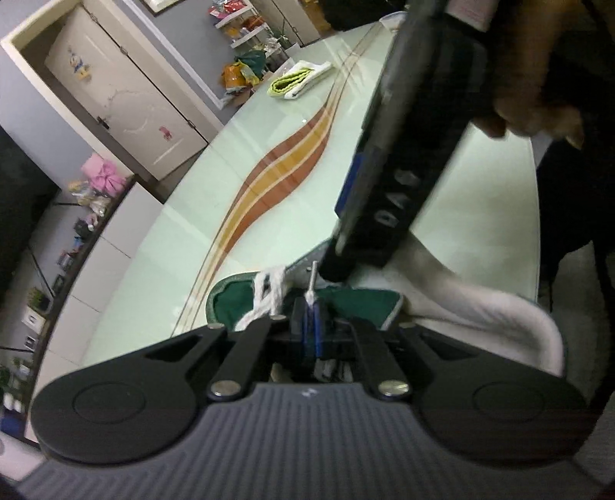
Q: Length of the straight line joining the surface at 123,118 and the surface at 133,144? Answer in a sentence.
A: The 3D distance between the surface at 123,118 and the surface at 133,144 comes to 31 cm.
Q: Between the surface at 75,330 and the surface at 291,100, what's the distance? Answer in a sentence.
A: A straight line from the surface at 75,330 to the surface at 291,100 would be 163 cm long.
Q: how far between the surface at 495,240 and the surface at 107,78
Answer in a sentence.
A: The real-world distance between the surface at 495,240 and the surface at 107,78 is approximately 295 cm.
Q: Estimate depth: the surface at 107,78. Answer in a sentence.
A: In camera coordinates, the surface at 107,78 has a depth of 180 cm.
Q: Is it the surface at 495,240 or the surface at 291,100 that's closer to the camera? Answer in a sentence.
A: In this photo, of the surface at 495,240 and the surface at 291,100, the one closer to the camera is the surface at 495,240.
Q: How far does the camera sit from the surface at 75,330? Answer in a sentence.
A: The camera is separated from the surface at 75,330 by 116 cm.
